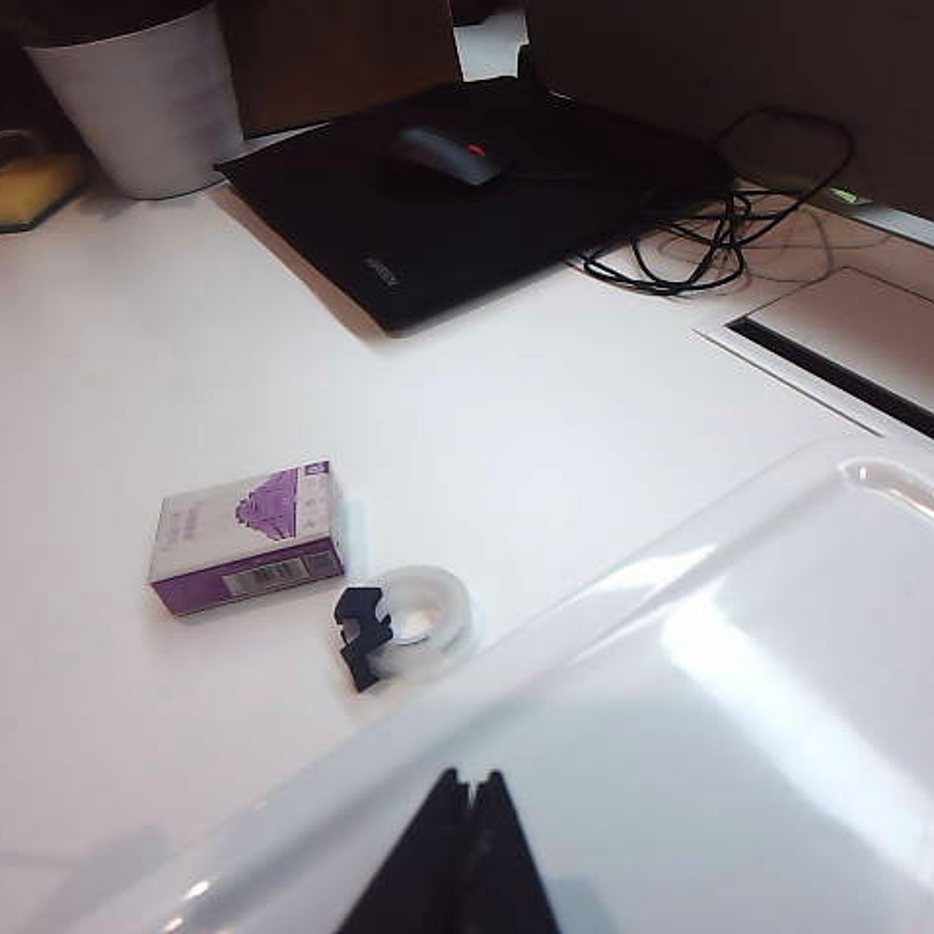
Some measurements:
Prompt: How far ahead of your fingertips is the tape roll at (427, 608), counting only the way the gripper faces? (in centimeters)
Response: 19.7 centimeters.

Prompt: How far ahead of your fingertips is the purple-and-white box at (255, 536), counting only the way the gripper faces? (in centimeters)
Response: 23.1 centimeters.

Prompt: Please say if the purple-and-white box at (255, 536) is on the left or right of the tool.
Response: Left.

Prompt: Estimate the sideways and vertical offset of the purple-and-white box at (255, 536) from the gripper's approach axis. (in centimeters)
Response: Left 12.0 centimeters; down 13.4 centimeters.

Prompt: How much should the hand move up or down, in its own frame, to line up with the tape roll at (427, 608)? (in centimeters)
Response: Down 14.3 centimeters.

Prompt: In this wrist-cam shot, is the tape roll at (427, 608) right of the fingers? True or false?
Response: False.

